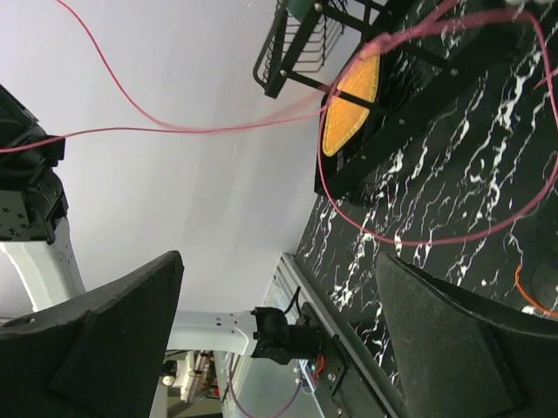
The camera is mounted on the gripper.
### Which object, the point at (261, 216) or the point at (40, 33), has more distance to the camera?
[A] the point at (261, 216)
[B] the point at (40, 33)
A

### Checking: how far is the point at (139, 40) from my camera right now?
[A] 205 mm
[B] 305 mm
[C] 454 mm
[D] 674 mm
D

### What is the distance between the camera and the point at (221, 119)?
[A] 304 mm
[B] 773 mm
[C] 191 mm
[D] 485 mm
B

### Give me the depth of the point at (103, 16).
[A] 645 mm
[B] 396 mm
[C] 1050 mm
A

